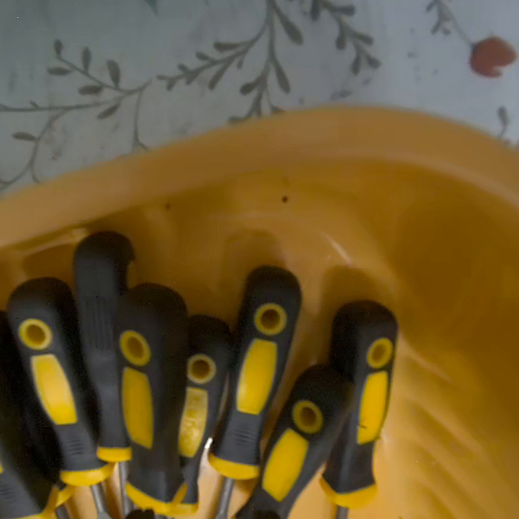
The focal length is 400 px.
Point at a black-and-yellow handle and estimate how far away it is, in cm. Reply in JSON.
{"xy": [269, 306], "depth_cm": 10.6}
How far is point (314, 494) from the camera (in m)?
0.142
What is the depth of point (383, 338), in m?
0.112
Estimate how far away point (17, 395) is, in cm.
11.1
